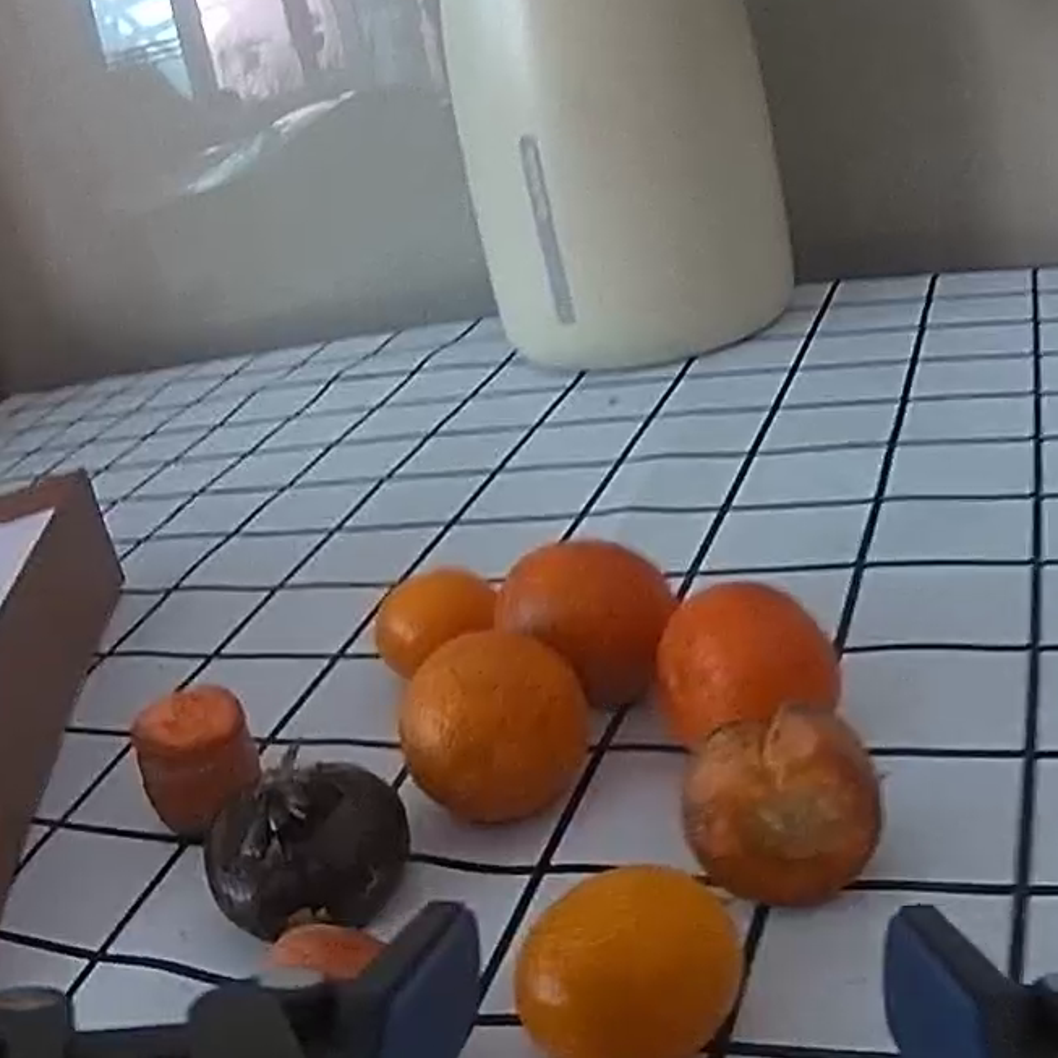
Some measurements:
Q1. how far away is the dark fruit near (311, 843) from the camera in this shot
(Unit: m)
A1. Roughly 0.224 m from the viewpoint.

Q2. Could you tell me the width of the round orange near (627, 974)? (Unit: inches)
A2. Roughly 1.4 in.

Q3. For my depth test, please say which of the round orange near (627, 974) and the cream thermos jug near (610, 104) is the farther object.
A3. The cream thermos jug is farther.

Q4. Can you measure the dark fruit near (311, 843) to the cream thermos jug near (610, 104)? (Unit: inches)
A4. 13.0 in or so.

